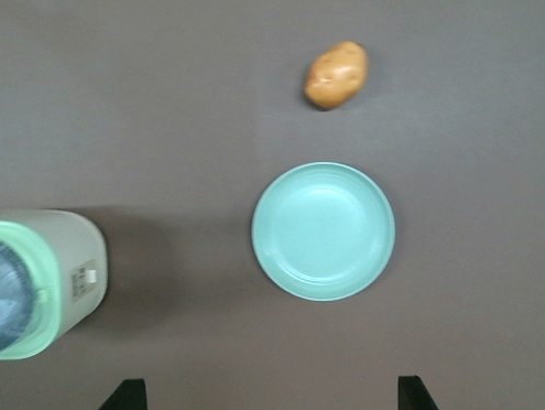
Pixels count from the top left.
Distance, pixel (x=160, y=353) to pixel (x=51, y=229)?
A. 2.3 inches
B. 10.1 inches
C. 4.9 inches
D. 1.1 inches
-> B.
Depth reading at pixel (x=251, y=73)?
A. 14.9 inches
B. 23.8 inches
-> B.
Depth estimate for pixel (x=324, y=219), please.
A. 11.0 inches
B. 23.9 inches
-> B.
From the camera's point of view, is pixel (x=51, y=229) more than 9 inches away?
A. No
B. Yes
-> B.
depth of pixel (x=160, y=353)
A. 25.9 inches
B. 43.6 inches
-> A.
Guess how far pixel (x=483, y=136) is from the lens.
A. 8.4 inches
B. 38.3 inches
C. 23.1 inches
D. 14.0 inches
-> C.
